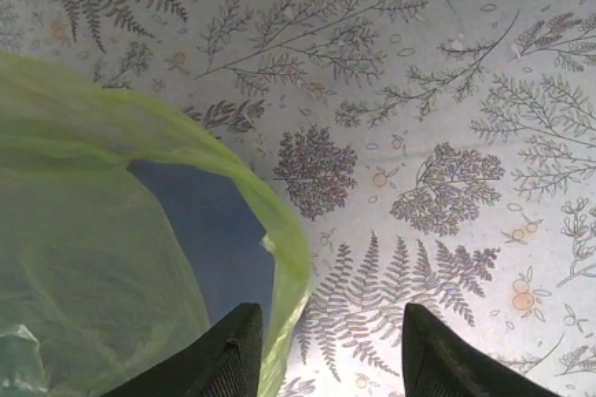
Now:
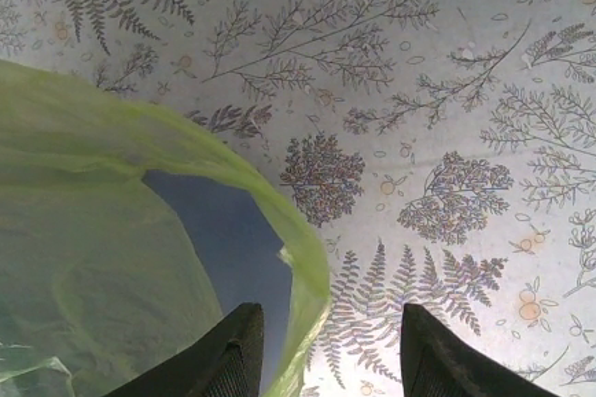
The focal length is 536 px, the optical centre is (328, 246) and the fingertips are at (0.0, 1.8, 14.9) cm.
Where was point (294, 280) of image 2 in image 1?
[277, 267]
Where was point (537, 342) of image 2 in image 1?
[531, 332]
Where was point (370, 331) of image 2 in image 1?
[364, 324]
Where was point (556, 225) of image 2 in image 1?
[548, 215]
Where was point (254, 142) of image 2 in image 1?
[248, 136]
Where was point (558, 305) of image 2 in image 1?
[551, 295]
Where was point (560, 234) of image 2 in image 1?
[553, 223]
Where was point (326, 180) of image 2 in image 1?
[319, 173]
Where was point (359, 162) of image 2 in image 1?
[351, 155]
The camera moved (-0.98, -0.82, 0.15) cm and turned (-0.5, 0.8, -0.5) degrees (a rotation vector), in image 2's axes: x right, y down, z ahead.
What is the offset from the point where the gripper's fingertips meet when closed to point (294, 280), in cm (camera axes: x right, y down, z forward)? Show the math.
Same point in image 1: (277, 267)
Lens distortion: small
With the camera's turn undone = (277, 267) rotated by (0.5, -0.8, 0.5) degrees = (269, 262)
Disparity in x = 269 − 294 = -25 px
Pixels from centre = 269 − 328 = -59 px
Depth = (focal length × move right − pixels from centre × move ahead) ÷ disparity = (536 × (-0.98) − (-59) × 0.15) ÷ (-25) = (-525.28 − (-8.85)) ÷ (-25) = -516.43 ÷ (-25) = 20.7 cm
Right of the camera = (x − centre x) × depth ÷ focal length = (294 − 328) × 20.7 ÷ 536 = -1.3 cm
Down from the camera = (y − centre y) × depth ÷ focal length = (280 − 246) × 20.7 ÷ 536 = 1.3 cm
From the fingertips = (right, down, depth) − fingertips = (-1.3, 1.3, 20.7) − (0.0, 1.8, 14.9) = (-1.3, -0.5, 5.8) cm
If I closed now, would that point be between the fingertips? no
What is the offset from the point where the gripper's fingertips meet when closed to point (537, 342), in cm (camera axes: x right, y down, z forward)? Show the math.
Same point in image 1: (531, 332)
Lens distortion: small
With the camera's turn undone = (531, 332) rotated by (0.5, -0.8, 0.5) degrees = (521, 329)
Disparity in x = 521 − 537 = -16 px
Pixels from centre = 521 − 328 = 193 px
Depth = (focal length × move right − pixels from centre × move ahead) ÷ disparity = (536 × (-0.98) − 193 × 0.15) ÷ (-16) = (-525.28 − 28.95) ÷ (-16) = -554.23 ÷ (-16) = 34.6 cm
Right of the camera = (x − centre x) × depth ÷ focal length = (537 − 328) × 34.6 ÷ 536 = 13.5 cm
Down from the camera = (y − centre y) × depth ÷ focal length = (342 − 246) × 34.6 ÷ 536 = 6.2 cm
From the fingertips = (right, down, depth) − fingertips = (13.5, 6.2, 34.6) − (0.0, 1.8, 14.9) = (13.5, 4.4, 19.7) cm
If I closed now, would that point be between the fingertips? no
